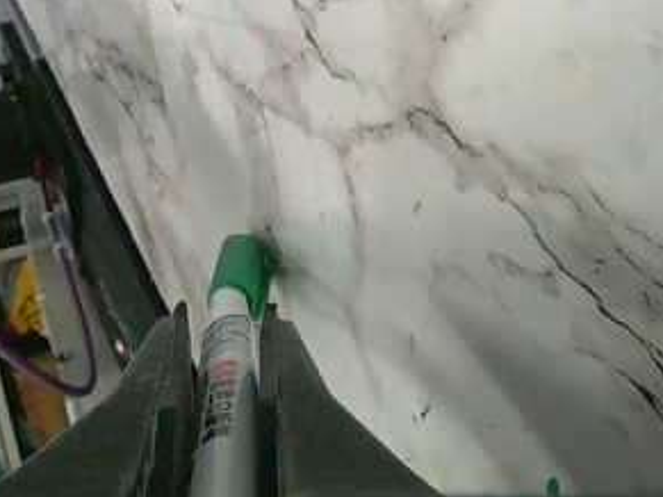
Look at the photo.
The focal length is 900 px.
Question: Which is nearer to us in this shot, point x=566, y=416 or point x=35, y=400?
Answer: point x=566, y=416

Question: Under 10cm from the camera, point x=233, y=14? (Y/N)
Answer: N.

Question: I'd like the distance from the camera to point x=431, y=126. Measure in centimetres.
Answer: 14.1

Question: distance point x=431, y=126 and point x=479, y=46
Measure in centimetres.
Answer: 2.0

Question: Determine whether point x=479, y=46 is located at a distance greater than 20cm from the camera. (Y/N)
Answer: N.

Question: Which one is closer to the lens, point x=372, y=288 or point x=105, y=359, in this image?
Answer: point x=372, y=288

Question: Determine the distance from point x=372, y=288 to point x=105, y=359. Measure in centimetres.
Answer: 45.4

